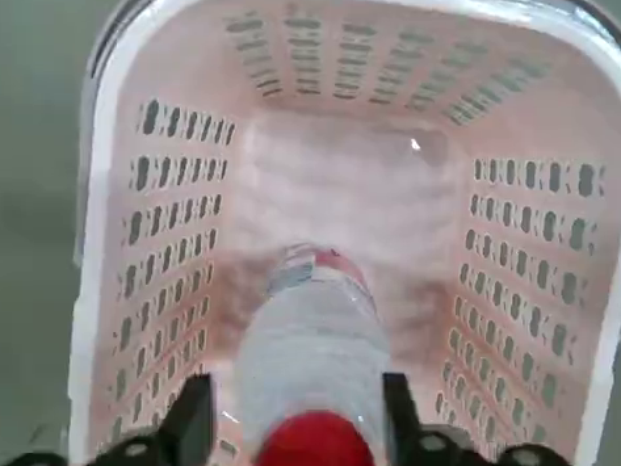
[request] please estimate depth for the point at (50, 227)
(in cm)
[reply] 35.6
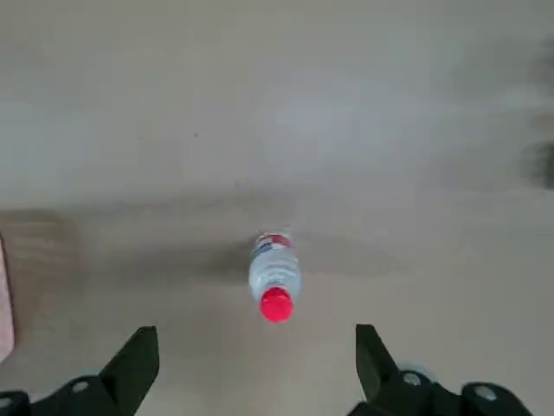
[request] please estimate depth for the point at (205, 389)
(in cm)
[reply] 57.6
